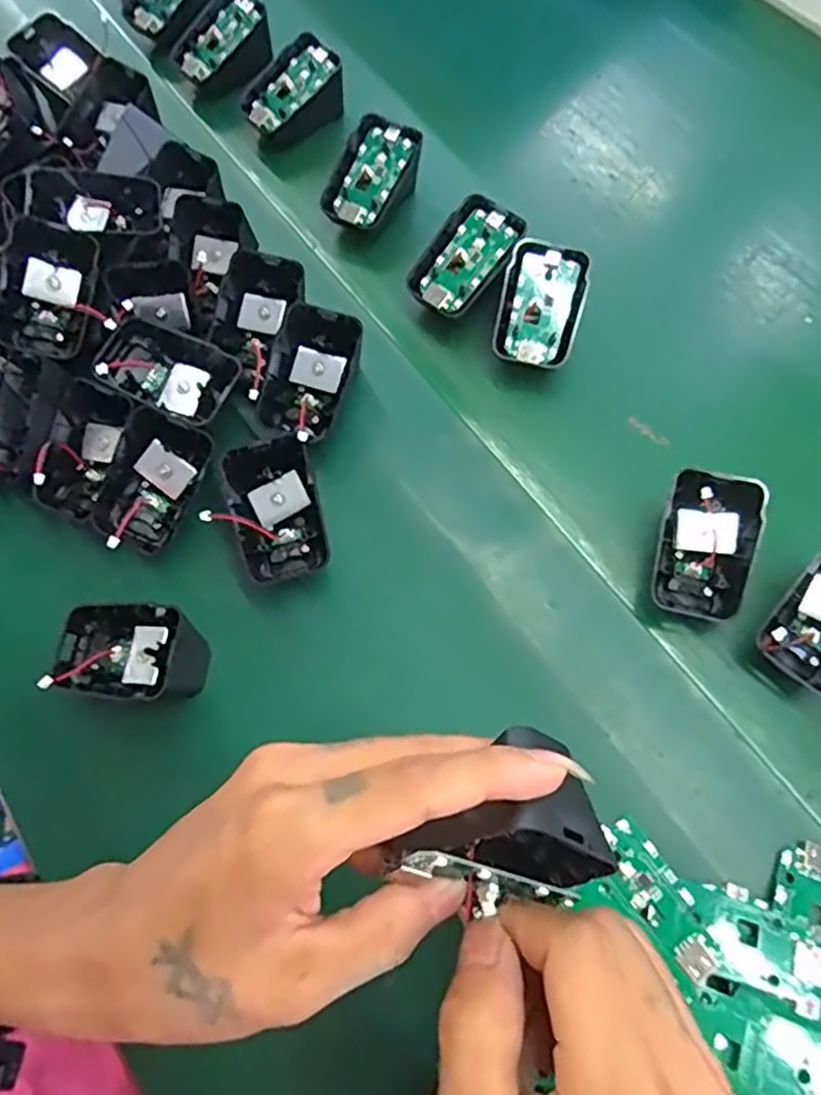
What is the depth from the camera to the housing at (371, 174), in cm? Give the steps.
Opposite edges: (400, 125), (350, 229)
Actual size across the line of sight: about 7.2 cm
Apparent size = sqrt((400 - 350)^2 + (229 - 125)^2) = 115 px
Focal length: about 710 px
Depth = focal length * actual size / apparent size = 710 * 7.2 / 115 = 44.5 cm
